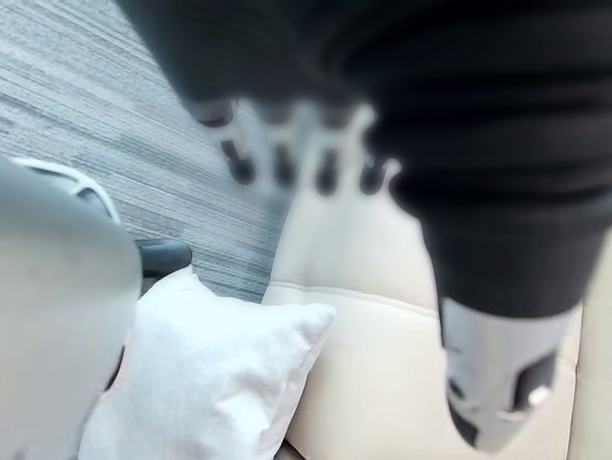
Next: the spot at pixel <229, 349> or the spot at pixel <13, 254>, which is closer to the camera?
the spot at pixel <13, 254>
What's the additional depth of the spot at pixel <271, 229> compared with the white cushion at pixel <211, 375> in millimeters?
391mm
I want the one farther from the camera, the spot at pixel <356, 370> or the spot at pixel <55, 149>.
the spot at pixel <55, 149>
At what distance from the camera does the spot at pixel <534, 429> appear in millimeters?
435mm
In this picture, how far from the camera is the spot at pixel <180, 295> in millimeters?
462mm
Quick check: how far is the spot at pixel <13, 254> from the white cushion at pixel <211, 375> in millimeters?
189mm
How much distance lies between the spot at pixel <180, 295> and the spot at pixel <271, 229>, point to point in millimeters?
261mm
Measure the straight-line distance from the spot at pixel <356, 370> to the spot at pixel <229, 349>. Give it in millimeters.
134mm
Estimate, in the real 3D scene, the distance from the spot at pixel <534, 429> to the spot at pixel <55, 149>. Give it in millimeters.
901mm
